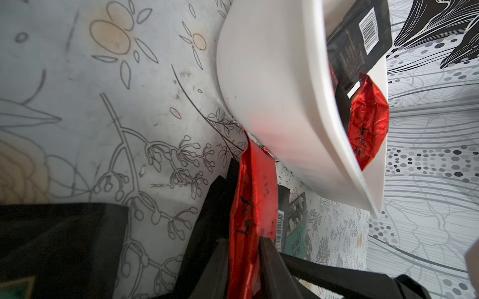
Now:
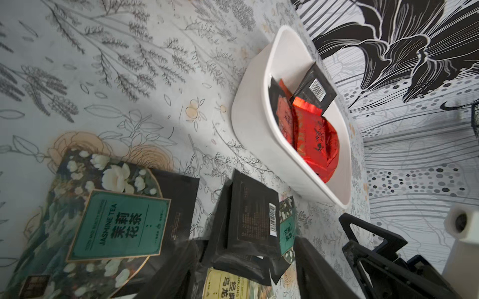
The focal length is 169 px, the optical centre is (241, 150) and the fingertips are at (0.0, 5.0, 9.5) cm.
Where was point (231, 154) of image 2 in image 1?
[213, 138]
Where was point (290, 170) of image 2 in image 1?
[320, 170]
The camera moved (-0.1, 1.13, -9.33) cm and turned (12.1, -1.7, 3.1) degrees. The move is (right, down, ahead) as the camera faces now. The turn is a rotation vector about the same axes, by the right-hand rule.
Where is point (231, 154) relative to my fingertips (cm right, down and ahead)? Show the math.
Match in image 1: (213, 138)
Lens distortion: small
Without the rotation = (213, 138) rotated by (-12.1, 1.7, -3.1) degrees = (218, 175)
Disparity in y = 175 - 154 = 21 px
Pixels from centre = 175 - 150 = 25 px
Depth = (focal length * move down - pixels from centre * move ahead) / disparity = (169 * 1.13 - 25 * (-9.33)) / 21 = (190.97 - (-233.25)) / 21 = 424.22 / 21 = 20.2 cm
Right of the camera = (x - centre x) * depth / focal length = (231 - 241) * 20.2 / 169 = -1.2 cm
Down from the camera = (y - centre y) * depth / focal length = (154 - 150) * 20.2 / 169 = 0.5 cm
From the fingertips = (right, down, depth) - fingertips = (-1.2, 0.5, 20.2) - (0.0, 5.0, 9.5) = (-1.2, -4.5, 10.7) cm
Would closing now pinch that exact spot? no
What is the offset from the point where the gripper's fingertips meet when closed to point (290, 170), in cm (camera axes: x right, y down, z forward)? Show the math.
Match in image 1: (320, 170)
Lens distortion: small
Without the rotation = (320, 170) rotated by (-12.1, 1.7, -3.1) degrees = (332, 203)
Disparity in x = 332 - 290 = 42 px
Pixels from centre = 332 - 241 = 91 px
Depth = (focal length * move right - pixels from centre * move ahead) / disparity = (169 * (-0.1) - 91 * (-9.33)) / 42 = (-16.9 - (-849.03)) / 42 = 832.13 / 42 = 19.8 cm
Right of the camera = (x - centre x) * depth / focal length = (290 - 241) * 19.8 / 169 = 5.7 cm
Down from the camera = (y - centre y) * depth / focal length = (170 - 150) * 19.8 / 169 = 2.3 cm
From the fingertips = (right, down, depth) - fingertips = (5.7, 2.3, 19.8) - (0.0, 5.0, 9.5) = (5.7, -2.7, 10.3) cm
Would closing now pinch that exact spot? no
